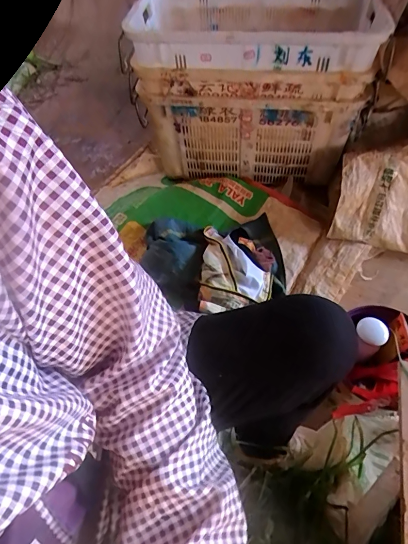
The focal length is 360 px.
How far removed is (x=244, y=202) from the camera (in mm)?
1180

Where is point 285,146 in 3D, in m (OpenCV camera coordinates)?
(0.254, -0.394, 1.118)

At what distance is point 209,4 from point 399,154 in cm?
71.3

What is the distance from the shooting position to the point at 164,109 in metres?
0.998

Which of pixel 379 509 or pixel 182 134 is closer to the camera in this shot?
pixel 379 509

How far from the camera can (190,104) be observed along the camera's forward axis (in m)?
0.972

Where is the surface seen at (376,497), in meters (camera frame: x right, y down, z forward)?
(0.287, 0.374, 0.612)

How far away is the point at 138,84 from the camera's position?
39.30 inches

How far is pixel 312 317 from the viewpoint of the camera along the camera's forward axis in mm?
449

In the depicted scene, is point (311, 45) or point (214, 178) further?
point (214, 178)

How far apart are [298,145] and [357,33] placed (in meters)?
0.344

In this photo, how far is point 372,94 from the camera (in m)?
0.921

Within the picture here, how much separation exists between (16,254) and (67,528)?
259 mm

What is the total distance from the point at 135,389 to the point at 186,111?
34.21 inches

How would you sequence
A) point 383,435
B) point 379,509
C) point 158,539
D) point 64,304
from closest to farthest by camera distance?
point 64,304
point 158,539
point 379,509
point 383,435

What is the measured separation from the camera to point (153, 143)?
1369mm

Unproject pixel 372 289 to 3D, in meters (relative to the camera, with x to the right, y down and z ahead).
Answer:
(0.498, 0.052, 1.065)

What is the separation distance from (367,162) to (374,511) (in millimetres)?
853

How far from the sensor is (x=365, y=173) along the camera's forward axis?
1031 millimetres

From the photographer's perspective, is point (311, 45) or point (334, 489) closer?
point (334, 489)

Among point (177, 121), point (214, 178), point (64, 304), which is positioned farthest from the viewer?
point (214, 178)

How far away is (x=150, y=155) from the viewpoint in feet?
4.316

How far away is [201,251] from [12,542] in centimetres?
79.1
